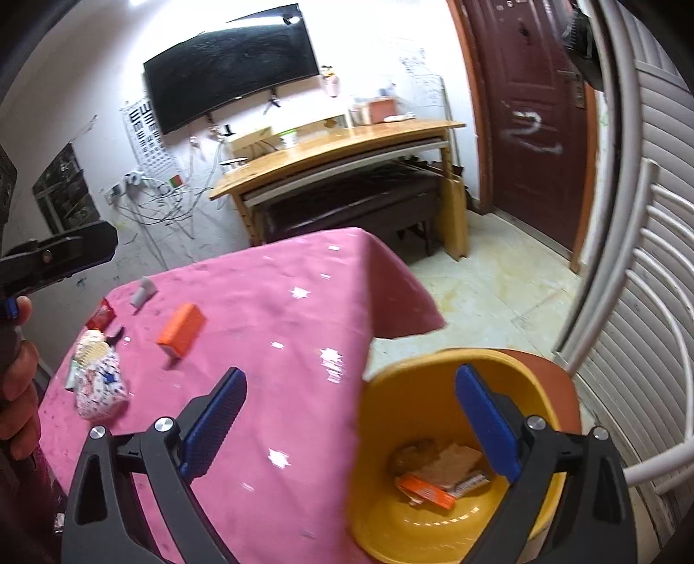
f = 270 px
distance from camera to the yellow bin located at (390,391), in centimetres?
The camera is 28.6 centimetres from the yellow bin located at (390,391).
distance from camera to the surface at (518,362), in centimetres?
The camera is 24.0 centimetres from the surface at (518,362).
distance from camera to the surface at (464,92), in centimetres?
The camera is 125.6 centimetres from the surface at (464,92).
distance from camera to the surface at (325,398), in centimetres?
The camera is 15.4 centimetres from the surface at (325,398).
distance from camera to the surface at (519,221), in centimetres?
The camera is 145.6 centimetres from the surface at (519,221).
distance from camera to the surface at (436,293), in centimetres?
The camera is 124.5 centimetres from the surface at (436,293).
